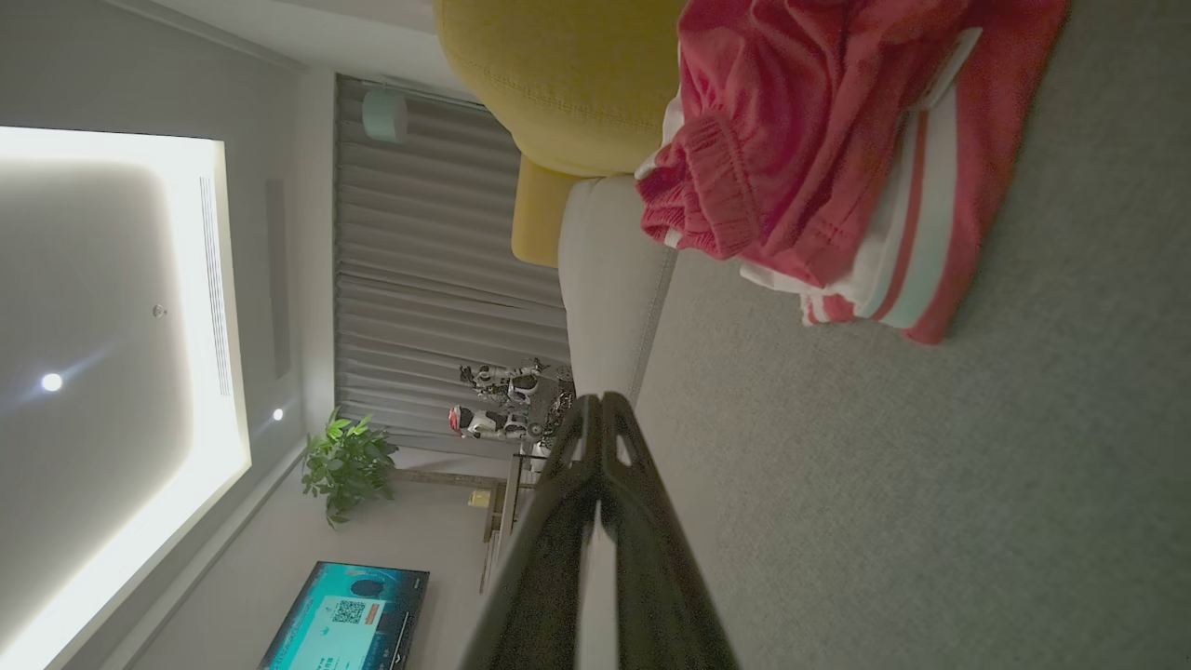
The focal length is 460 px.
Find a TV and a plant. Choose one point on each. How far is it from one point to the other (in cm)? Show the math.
TV: pixel (349, 624), depth: about 258.6 cm
Plant: pixel (349, 468), depth: about 341.0 cm
Offset across the image: about 84.6 cm
Depth offset = 341.0 - 258.6 = 82.4 cm
Total distance = sqrt(offset across the image^2 + depth offset^2) = sqrt(84.6^2 + 82.4^2) = 118.1 cm
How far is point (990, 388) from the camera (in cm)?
13.1
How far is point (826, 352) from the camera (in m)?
0.197
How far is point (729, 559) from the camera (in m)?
0.248
